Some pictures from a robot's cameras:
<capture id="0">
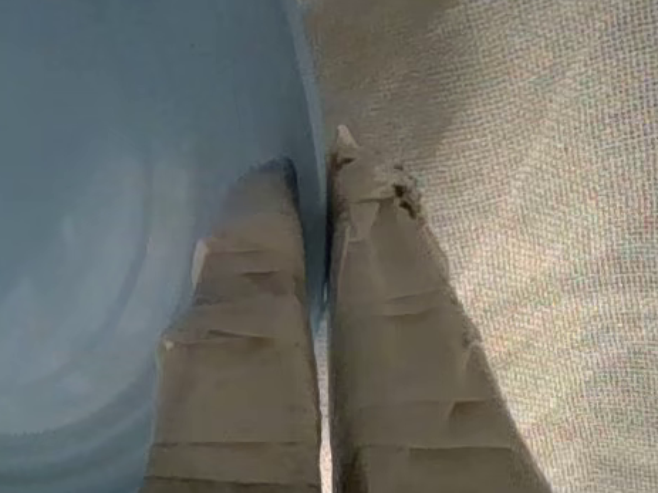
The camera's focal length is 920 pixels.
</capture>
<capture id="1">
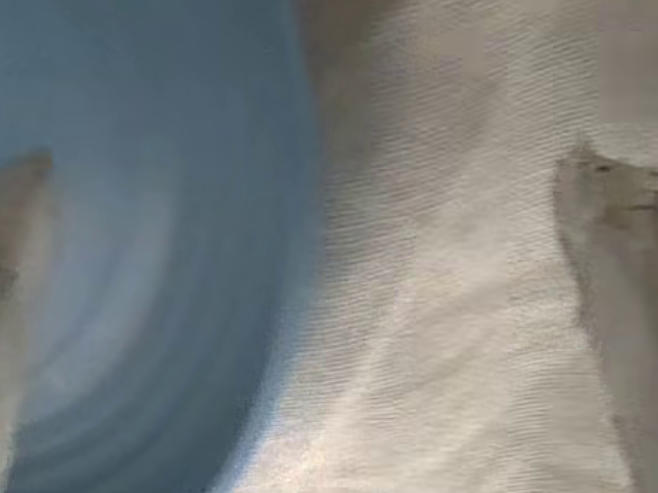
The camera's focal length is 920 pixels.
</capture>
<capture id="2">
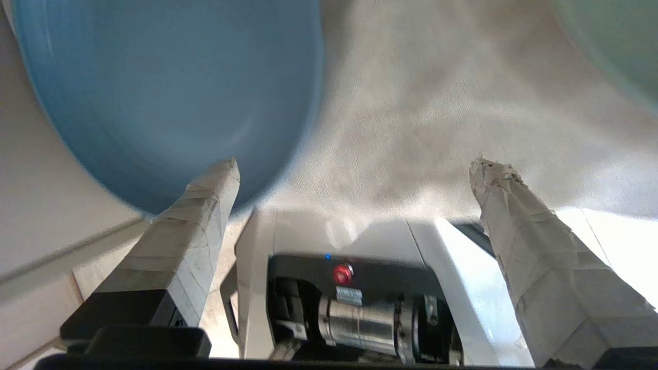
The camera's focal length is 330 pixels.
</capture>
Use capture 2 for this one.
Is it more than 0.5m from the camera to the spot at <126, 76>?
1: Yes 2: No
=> 2
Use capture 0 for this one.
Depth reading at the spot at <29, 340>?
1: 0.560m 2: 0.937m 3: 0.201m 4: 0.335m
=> 3
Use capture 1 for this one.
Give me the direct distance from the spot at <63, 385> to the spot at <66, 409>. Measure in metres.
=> 0.005m
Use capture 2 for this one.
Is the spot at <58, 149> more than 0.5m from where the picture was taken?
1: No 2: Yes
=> 1
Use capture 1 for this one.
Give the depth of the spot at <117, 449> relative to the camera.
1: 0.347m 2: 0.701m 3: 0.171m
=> 3
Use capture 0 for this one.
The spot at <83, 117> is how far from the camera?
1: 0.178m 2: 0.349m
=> 1
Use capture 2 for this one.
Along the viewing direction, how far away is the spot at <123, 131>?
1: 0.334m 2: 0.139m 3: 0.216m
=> 3
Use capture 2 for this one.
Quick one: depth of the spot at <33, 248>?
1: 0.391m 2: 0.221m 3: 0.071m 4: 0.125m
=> 2
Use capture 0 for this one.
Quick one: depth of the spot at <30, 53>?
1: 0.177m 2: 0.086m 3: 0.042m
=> 1
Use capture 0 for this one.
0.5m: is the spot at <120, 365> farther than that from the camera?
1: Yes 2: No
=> 2
